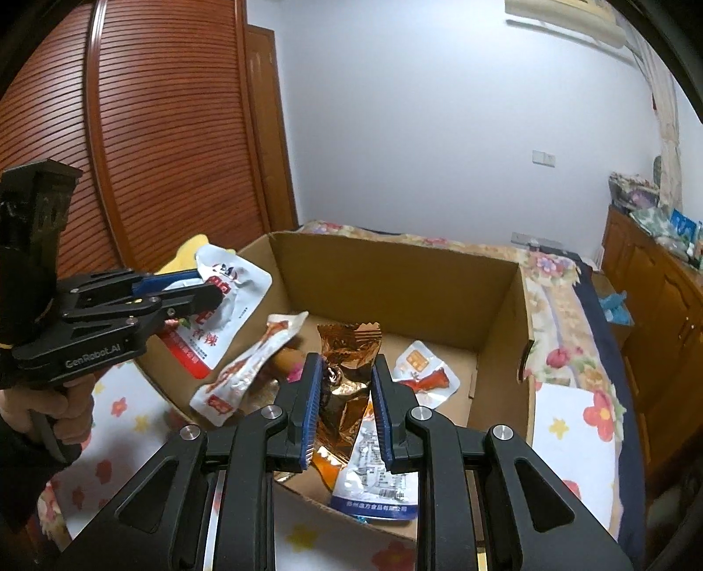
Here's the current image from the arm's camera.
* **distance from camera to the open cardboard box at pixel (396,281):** 29.2 centimeters
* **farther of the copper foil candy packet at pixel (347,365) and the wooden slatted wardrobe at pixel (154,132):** the wooden slatted wardrobe
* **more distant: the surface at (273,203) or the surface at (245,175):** the surface at (273,203)
